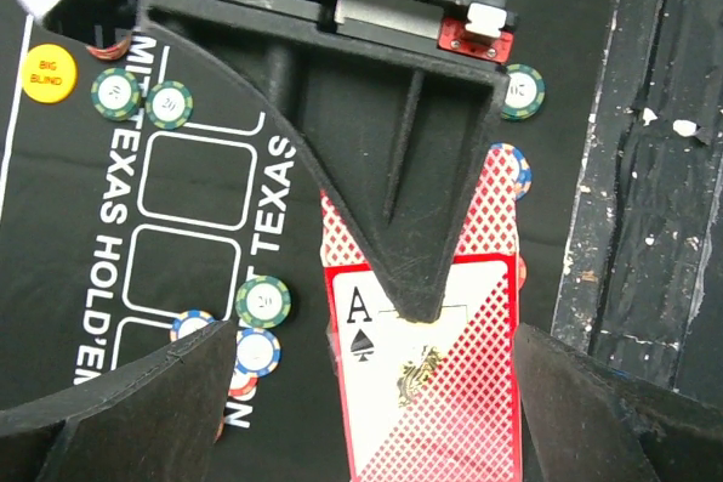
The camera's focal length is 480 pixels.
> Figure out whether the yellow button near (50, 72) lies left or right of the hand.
Left, judging by the image.
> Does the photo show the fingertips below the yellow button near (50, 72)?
Yes.
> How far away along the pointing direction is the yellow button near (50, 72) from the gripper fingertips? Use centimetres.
Still 30.5 cm.
